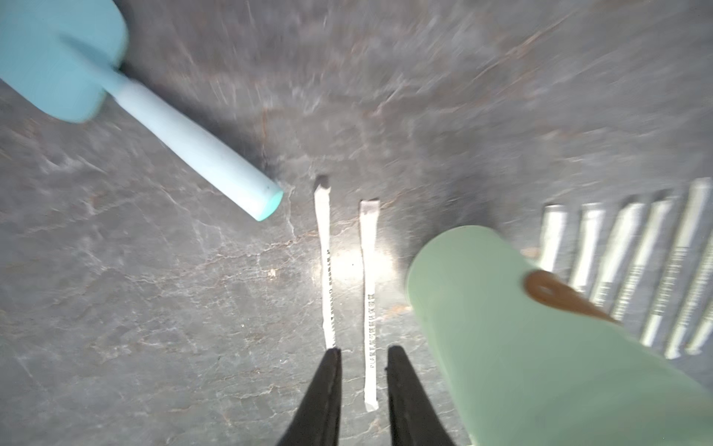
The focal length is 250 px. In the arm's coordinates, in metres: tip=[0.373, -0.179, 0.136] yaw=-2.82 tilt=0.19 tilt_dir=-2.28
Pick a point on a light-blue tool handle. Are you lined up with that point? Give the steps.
Light-blue tool handle: at (221, 166)
Where the gripper would land: (336, 228)
Error right in the picture ≈ -0.069 m
Error up in the picture ≈ 0.056 m
Picture right, in the arm's axes = (cos(yaw), sin(yaw)) = (cos(-2.82), sin(-2.82)) = (-0.949, -0.316)
Picture up, in the arm's axes = (-sin(yaw), cos(yaw)) = (0.316, -0.949)
Move = error right × picture right + error up × picture up = -0.069 × (-0.949, -0.316) + 0.056 × (0.316, -0.949) = (0.083, -0.031) m
Goal = tip + move = (0.373, -0.179) + (0.083, -0.031) = (0.456, -0.210) m
Length of the move = √(0.083² + (-0.031)²) = 0.089 m
Lined up (within 0.02 m)? 0.089 ≥ 0.02, so no
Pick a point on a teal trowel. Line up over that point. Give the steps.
Teal trowel: at (63, 39)
Where the gripper would land: (336, 228)
Error right in the picture ≈ -0.143 m
Error up in the picture ≈ 0.118 m
Picture right, in the arm's axes = (cos(yaw), sin(yaw)) = (cos(-2.82), sin(-2.82)) = (-0.949, -0.316)
Picture up, in the arm's axes = (-sin(yaw), cos(yaw)) = (0.316, -0.949)
Move = error right × picture right + error up × picture up = -0.143 × (-0.949, -0.316) + 0.118 × (0.316, -0.949) = (0.173, -0.067) m
Goal = tip + move = (0.373, -0.179) + (0.173, -0.067) = (0.546, -0.246) m
Length of the move = √(0.173² + (-0.067)²) = 0.186 m
Lined up to begin with (within 0.02 m)? 0.186 ≥ 0.02, so no
